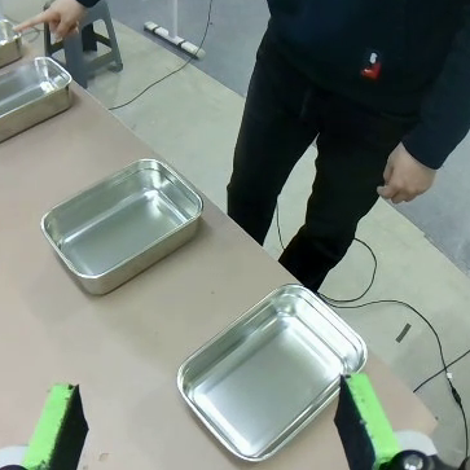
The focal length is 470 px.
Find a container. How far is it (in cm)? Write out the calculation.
Position in the image: (269, 372)
Edge pixels: (231, 325), (314, 416)
Apparent size = √((314 − 231)² + (416 − 325)²) = 123 px
True size ≈ 13.4 cm
Depth = focal length × true size / apparent size = 470 × 13.4 / 123 = 51.2 cm
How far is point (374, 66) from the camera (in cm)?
62.4
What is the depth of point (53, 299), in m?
0.562
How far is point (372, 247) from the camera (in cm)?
170.1
